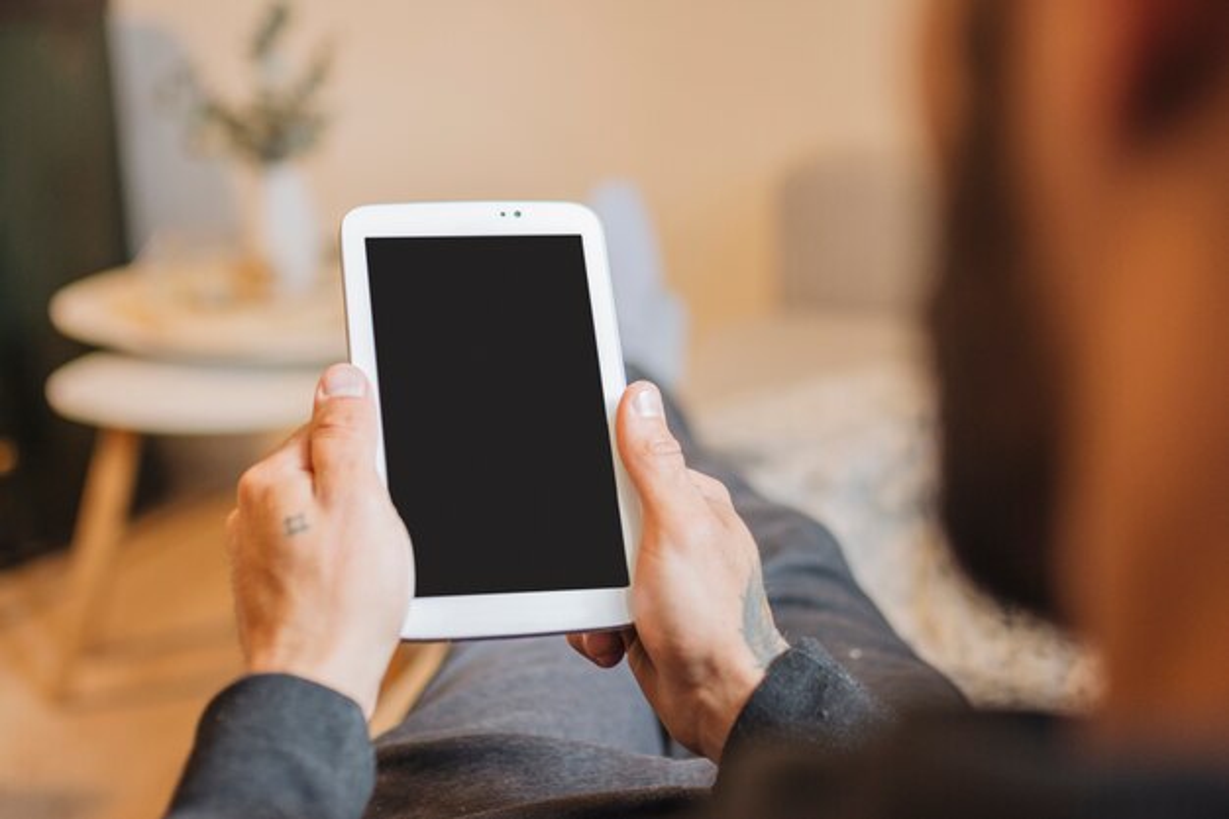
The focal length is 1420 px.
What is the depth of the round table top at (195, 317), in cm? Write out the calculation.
Opposite edges: (50, 300), (345, 319)
Actual span ≈ 39.2 cm
Span in the image = sqrt((345 - 50)^2 + (319 - 300)^2) = 296 px
Distance from the camera = focal length * actual span / span in the image = 1420 * 39.2 / 296 = 188.1 cm
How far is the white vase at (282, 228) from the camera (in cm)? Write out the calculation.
Opposite edges: (271, 164), (298, 294)
Actual span ≈ 19.1 cm
Span in the image = sqrt((298 - 271)^2 + (294 - 164)^2) = 133 px
Distance from the camera = focal length * actual span / span in the image = 1420 * 19.1 / 133 = 203.9 cm
